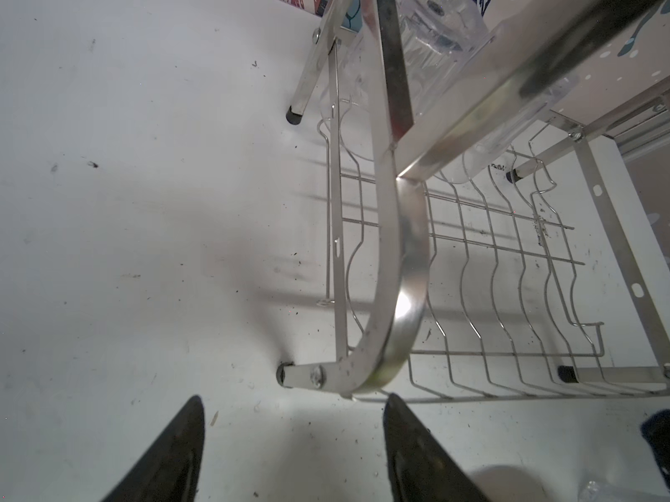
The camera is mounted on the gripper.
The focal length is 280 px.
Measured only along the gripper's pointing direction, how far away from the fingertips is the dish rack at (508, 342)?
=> 15.2 cm
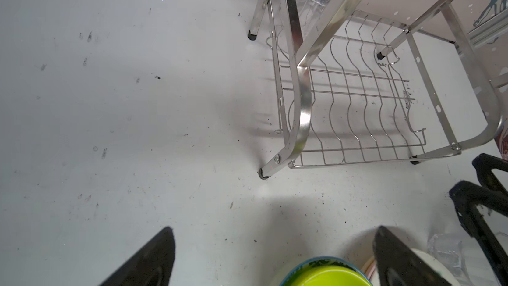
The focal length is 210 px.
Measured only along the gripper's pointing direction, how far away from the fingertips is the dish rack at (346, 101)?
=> 30.7 cm
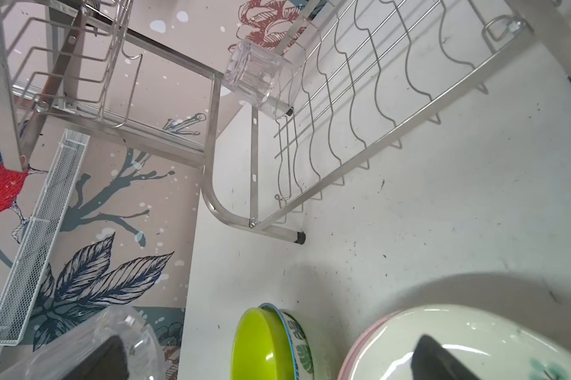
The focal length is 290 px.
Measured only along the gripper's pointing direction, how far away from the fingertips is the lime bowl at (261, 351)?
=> 14.6 cm
